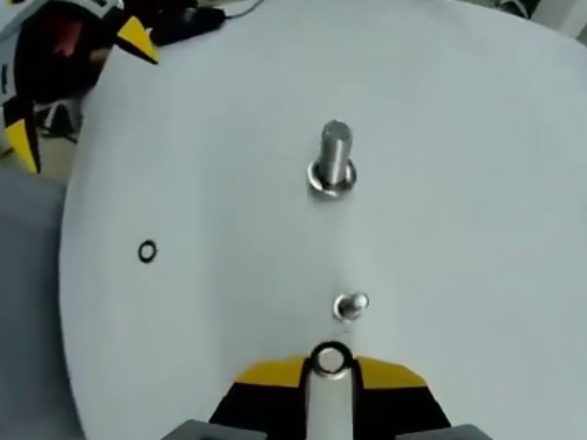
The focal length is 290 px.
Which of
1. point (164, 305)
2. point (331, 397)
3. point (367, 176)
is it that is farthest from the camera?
point (367, 176)

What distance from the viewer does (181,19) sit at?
0.300 metres

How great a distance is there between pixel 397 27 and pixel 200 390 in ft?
1.490

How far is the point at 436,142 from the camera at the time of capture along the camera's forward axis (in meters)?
0.238

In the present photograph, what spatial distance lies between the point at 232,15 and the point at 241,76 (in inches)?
6.22

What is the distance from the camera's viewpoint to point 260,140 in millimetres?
245

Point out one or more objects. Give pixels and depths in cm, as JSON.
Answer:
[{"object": "large bolt", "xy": [332, 161], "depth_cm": 18.1}, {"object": "small washer", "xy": [332, 360], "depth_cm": 12.5}, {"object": "small bolt", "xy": [350, 304], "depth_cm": 17.9}]

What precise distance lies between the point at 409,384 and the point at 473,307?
0.468 feet

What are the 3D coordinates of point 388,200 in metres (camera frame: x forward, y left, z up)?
(0.217, -0.074, 0.015)

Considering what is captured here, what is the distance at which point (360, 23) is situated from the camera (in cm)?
31.5

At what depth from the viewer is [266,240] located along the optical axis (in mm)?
211

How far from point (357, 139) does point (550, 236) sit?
8.37 inches

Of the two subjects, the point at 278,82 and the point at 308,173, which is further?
the point at 278,82

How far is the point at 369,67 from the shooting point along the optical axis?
0.279 m

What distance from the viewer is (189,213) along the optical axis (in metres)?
0.223

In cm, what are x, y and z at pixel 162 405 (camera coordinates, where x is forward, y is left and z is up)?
(16.7, 10.1, -13.5)

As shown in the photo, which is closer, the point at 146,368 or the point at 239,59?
the point at 146,368

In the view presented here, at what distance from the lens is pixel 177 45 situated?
317mm
